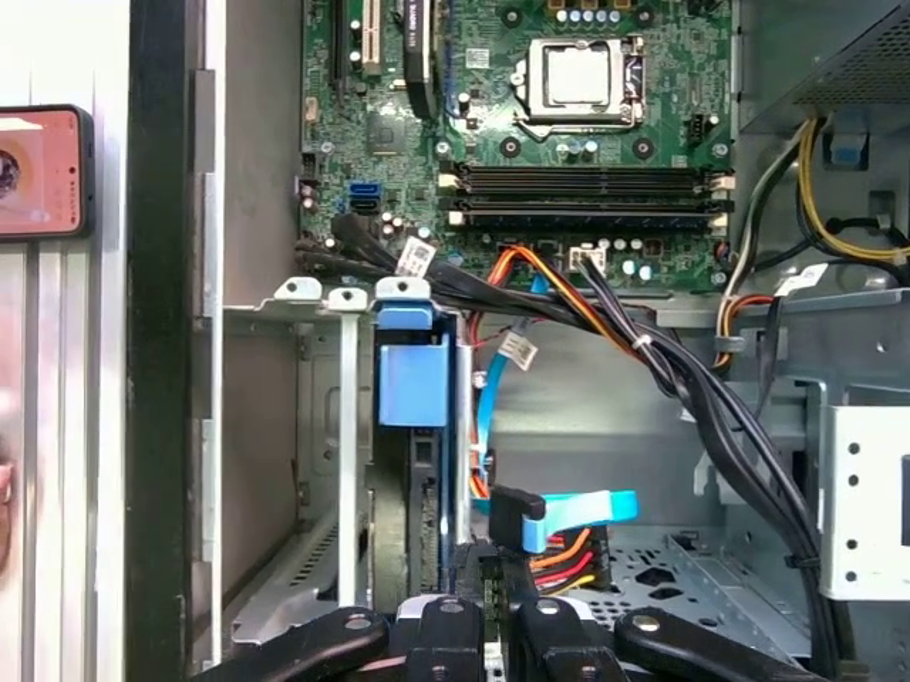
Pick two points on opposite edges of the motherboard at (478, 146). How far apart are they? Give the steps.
Physical size ≈ 24.3 cm
Endpoints: (303, 146), (731, 146)
Apparent size = 731 - 303 = 428 px
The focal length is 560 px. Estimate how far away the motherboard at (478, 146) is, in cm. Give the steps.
Depth = focal length * physical size / apparent size = 560 * 24.3 / 428 = 31.8 cm
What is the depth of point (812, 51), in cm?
25.3
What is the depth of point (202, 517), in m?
0.173
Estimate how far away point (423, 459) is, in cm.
18.7
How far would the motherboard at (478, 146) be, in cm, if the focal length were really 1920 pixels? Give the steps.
Depth = focal length * physical size / apparent size = 1920 * 24.3 / 428 = 109.0 cm
